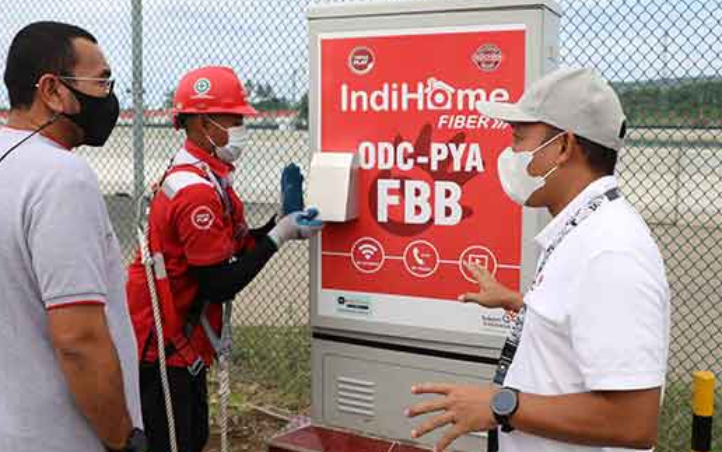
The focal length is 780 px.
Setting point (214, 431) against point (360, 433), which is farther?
point (214, 431)

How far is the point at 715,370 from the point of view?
6.50m

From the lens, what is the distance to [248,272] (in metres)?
3.20

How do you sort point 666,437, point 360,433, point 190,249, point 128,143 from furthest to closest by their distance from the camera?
point 128,143, point 666,437, point 360,433, point 190,249

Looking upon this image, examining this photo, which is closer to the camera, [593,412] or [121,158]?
[593,412]

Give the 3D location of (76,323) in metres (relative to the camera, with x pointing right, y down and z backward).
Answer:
(-0.70, 0.24, -1.92)

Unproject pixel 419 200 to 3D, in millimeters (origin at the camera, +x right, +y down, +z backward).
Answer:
(260, -115, -3511)

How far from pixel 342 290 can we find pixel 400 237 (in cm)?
41

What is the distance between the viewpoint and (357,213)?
363 centimetres

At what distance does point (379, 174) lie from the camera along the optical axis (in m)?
3.57

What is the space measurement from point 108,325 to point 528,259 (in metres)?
1.90

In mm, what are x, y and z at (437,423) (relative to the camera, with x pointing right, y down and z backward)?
(189, 488, -1971)

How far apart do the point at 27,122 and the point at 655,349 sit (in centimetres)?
172

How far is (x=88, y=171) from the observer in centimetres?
200

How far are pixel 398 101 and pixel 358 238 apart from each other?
67cm

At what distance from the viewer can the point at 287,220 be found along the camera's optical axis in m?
3.51

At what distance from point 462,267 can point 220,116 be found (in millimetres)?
1225

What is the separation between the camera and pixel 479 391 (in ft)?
6.46

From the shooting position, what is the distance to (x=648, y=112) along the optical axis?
15.5 ft

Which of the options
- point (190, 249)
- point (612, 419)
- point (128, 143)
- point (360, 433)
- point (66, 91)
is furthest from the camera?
point (128, 143)

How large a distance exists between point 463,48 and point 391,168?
0.63 meters

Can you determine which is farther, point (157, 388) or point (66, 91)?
point (157, 388)

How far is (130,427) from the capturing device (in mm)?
2147
